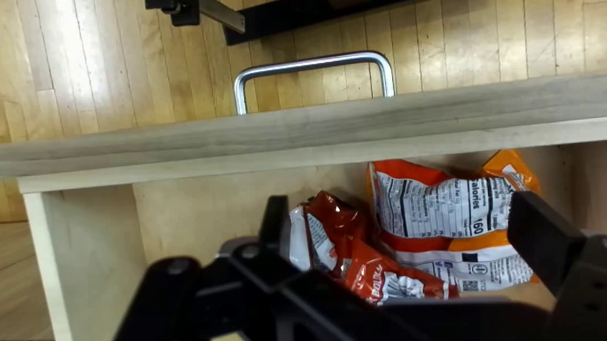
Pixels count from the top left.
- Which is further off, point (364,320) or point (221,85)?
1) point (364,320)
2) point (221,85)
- 2
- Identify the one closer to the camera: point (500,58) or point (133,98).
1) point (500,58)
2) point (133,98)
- 1
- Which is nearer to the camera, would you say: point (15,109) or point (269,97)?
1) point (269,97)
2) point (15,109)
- 1
